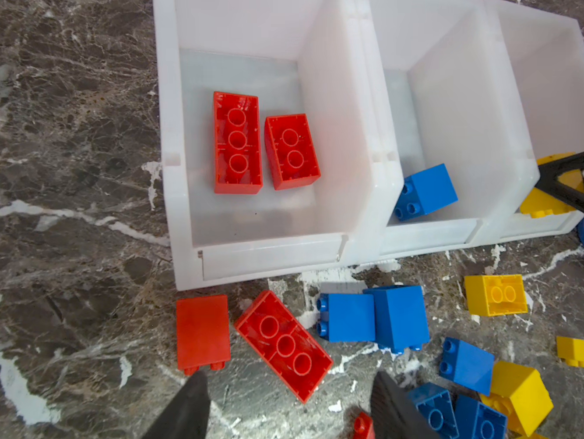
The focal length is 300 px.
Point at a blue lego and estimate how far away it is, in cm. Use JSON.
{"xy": [428, 193], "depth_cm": 23.7}
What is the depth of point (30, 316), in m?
0.17
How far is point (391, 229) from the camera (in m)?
0.21
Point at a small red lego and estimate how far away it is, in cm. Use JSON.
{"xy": [201, 312], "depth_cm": 18.7}
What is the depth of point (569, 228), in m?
0.28
